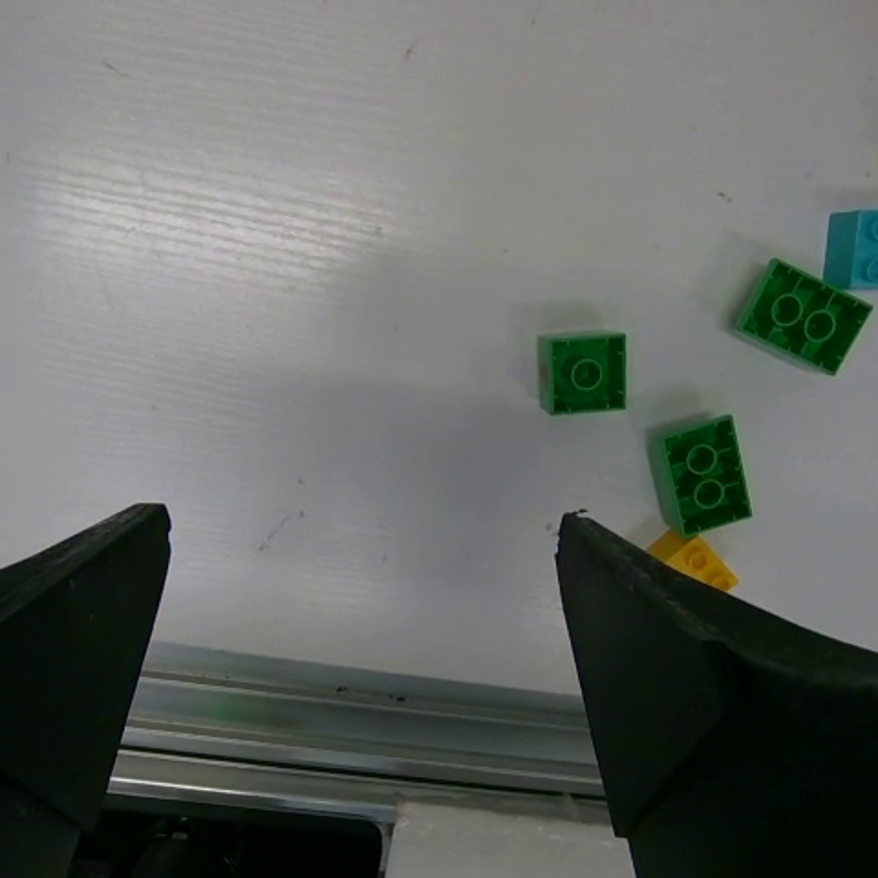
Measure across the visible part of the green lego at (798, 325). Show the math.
Physical size ~ 3.1 cm
Endpoints: (784, 353), (820, 283)
Size in the image = sqrt((820 - 784)**2 + (353 - 283)**2) = 79 px
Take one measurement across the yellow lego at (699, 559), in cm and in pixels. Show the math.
Physical size ~ 3.8 cm
Endpoints: (661, 538), (737, 581)
Size in the image = sqrt((737 - 661)**2 + (581 - 538)**2) = 87 px
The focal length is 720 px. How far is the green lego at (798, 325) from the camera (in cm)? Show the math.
Depth = focal length * physical size / size in the image = 720 * 3.1 / 79 = 28.3 cm
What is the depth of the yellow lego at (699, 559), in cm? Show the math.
Depth = focal length * physical size / size in the image = 720 * 3.8 / 87 = 31.4 cm
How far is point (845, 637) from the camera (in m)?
0.350
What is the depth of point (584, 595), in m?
0.128
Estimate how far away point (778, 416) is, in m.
0.323
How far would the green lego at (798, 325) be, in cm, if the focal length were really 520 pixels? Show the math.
Depth = focal length * physical size / size in the image = 520 * 3.1 / 79 = 20.4 cm
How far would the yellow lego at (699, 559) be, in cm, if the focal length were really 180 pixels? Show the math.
Depth = focal length * physical size / size in the image = 180 * 3.8 / 87 = 7.9 cm
